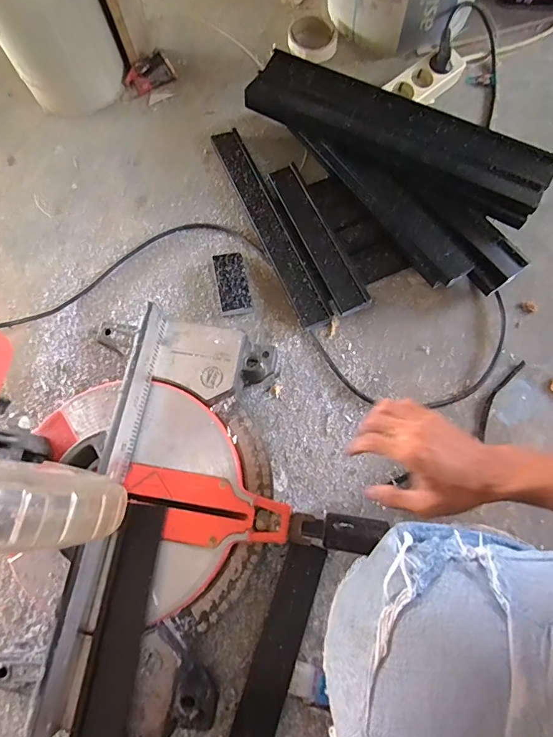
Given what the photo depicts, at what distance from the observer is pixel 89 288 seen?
0.665 meters

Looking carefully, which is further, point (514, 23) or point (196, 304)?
point (514, 23)

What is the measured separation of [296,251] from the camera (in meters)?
0.643

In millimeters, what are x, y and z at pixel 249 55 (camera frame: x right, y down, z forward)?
(-49, -574, 776)

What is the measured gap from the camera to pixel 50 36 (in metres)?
0.612

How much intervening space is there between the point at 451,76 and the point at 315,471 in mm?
670

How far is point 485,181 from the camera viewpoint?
0.601 meters

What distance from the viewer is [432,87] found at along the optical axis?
0.701 metres

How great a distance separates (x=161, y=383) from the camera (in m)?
0.544

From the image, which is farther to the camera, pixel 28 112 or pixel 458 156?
pixel 28 112

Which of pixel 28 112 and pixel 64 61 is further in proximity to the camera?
pixel 28 112

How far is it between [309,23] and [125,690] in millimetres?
1015

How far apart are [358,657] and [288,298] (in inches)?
18.98

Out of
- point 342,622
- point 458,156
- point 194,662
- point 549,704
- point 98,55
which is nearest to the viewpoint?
point 549,704

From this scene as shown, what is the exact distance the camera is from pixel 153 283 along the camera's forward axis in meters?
0.661

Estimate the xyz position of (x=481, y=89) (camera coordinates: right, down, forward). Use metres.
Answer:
(0.356, -0.485, 0.737)

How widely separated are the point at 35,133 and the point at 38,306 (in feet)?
1.070

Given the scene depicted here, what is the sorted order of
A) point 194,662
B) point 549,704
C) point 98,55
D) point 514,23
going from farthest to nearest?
point 514,23 → point 98,55 → point 194,662 → point 549,704

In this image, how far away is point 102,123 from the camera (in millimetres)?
741

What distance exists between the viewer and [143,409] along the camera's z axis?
0.531 m

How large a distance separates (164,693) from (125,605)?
0.090 metres

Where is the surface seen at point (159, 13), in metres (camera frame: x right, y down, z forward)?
(-0.222, -0.677, 0.803)

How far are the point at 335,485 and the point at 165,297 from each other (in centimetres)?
36.2
